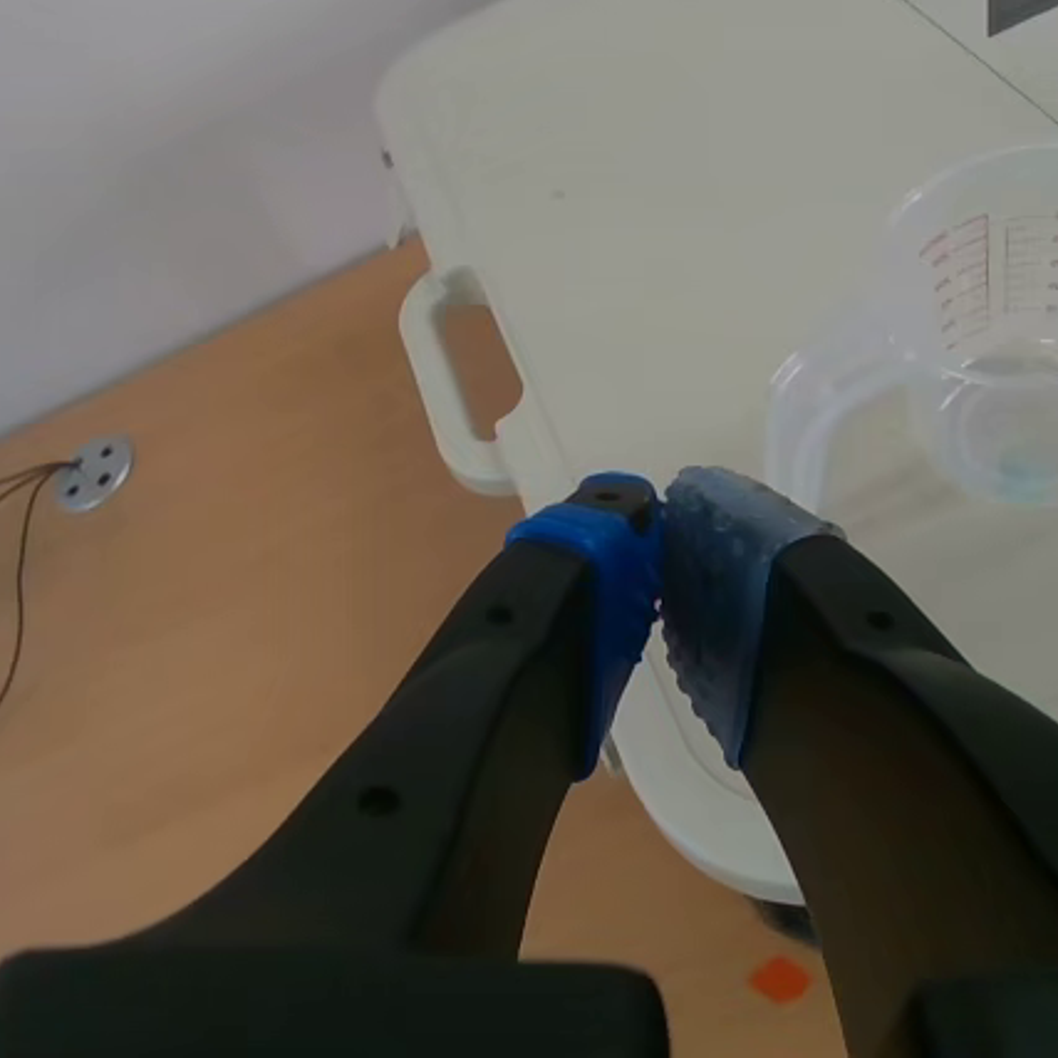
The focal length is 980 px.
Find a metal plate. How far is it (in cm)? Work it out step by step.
Location: (105, 462)
Opposite edges: (62, 506), (127, 441)
Size in pixels = √((127 - 62)² + (506 - 441)²) = 92 px
Actual size ≈ 7.3 cm
Distance from the camera = focal length × actual size / size in pixels = 980 × 7.3 / 92 = 77.8 cm
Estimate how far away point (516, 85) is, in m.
0.543
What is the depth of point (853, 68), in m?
0.469
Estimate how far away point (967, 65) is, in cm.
44.5
